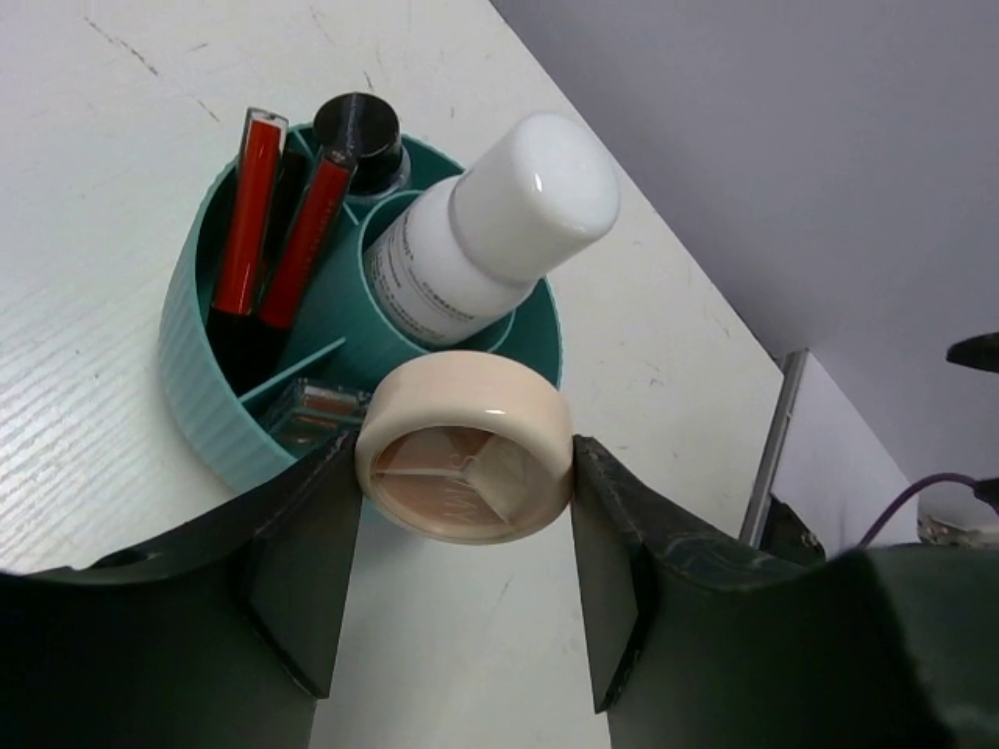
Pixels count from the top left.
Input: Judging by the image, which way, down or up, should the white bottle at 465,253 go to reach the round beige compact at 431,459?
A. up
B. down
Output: B. down
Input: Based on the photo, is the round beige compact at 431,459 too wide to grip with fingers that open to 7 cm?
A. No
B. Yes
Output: A. No
